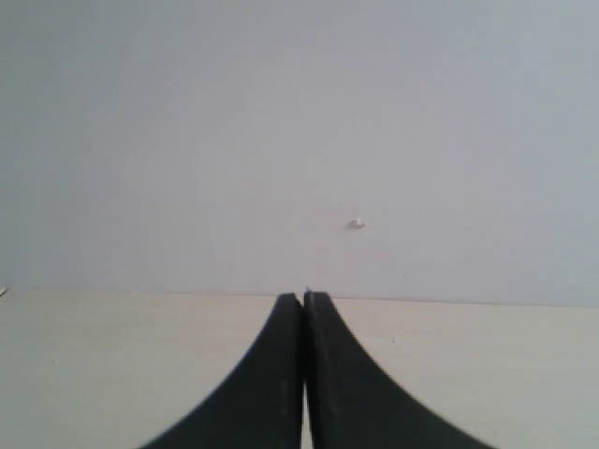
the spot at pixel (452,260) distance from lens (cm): 69.9
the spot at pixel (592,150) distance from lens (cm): 63.9
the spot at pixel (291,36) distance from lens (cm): 57.4
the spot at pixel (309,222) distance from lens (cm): 67.0
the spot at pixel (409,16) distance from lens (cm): 56.8
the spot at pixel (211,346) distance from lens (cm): 58.5
